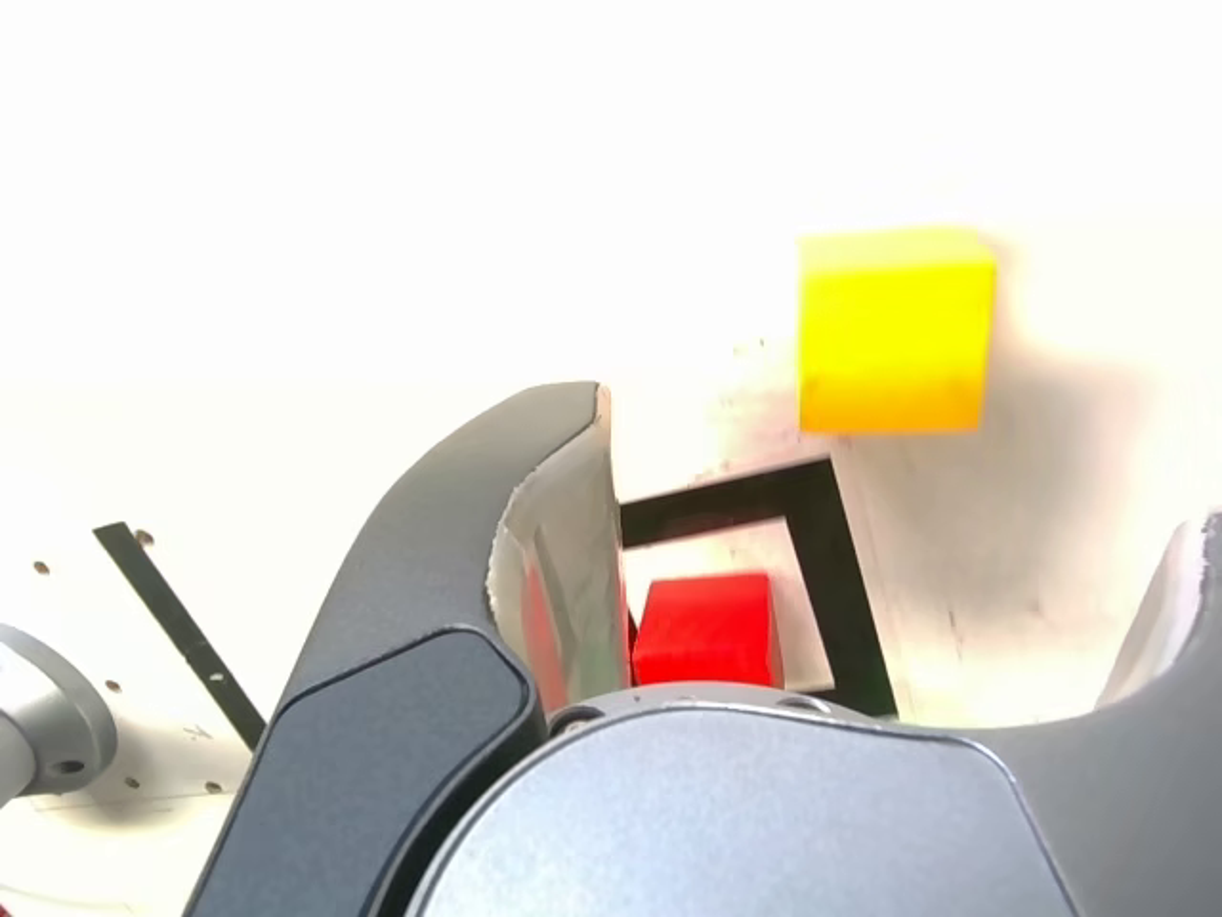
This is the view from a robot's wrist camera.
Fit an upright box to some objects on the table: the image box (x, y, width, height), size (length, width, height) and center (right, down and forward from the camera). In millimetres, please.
1. yellow cube: [798, 227, 199, 207], [41, 41, 40], [67, -34, 185] mm

